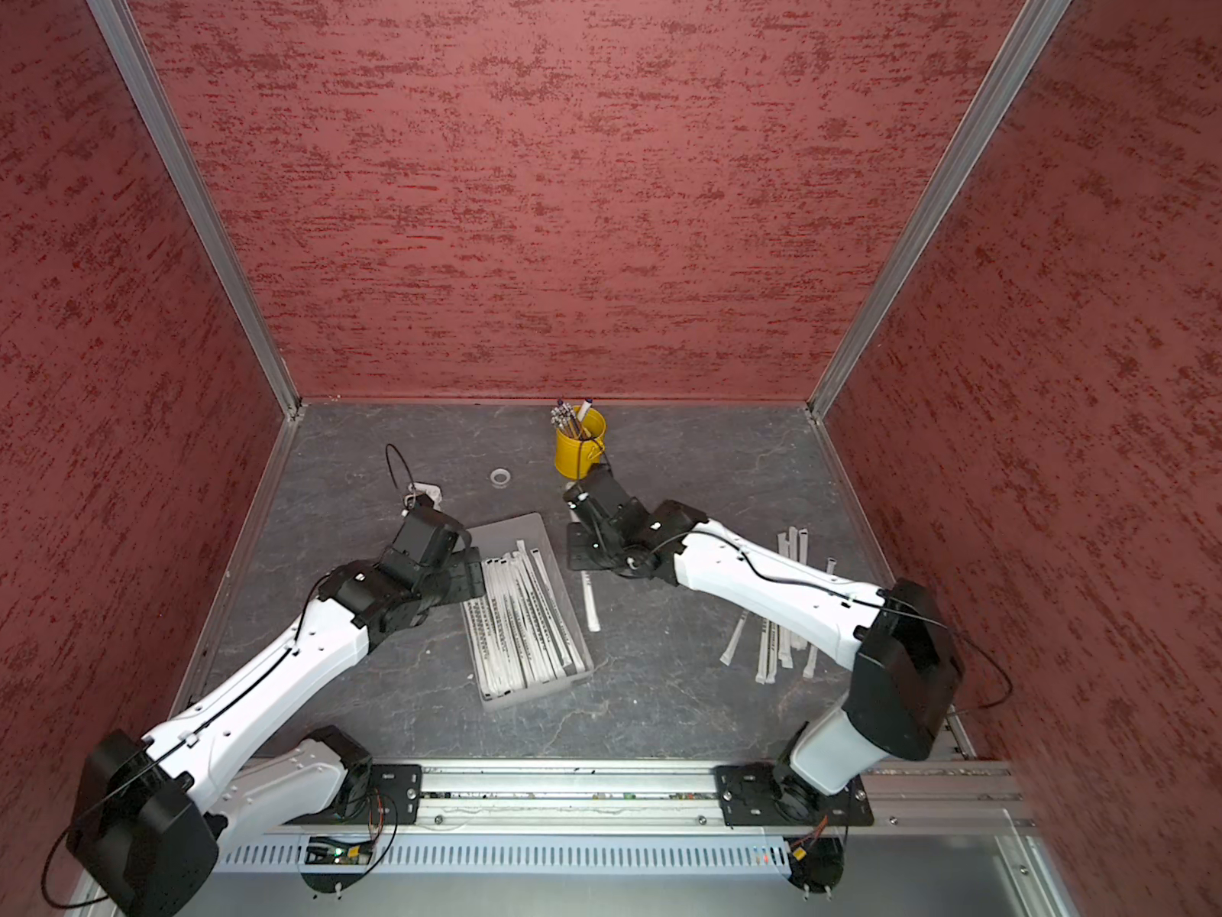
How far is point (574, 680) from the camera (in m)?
0.828
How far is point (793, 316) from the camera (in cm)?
109.9
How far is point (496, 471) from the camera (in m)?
1.109
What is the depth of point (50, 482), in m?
0.644
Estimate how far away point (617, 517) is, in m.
0.643
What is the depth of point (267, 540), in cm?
101.5
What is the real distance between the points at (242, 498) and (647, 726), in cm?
84.6
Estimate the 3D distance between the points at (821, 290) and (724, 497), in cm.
43.5
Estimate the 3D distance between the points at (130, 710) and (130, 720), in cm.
1.4
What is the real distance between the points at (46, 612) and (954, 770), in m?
1.205
